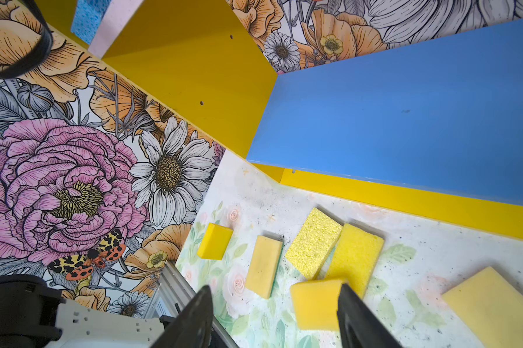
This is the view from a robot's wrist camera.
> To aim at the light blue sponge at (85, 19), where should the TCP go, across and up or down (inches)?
7.1in left, then 5.3in up.
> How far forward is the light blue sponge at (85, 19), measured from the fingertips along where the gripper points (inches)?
7.0in.
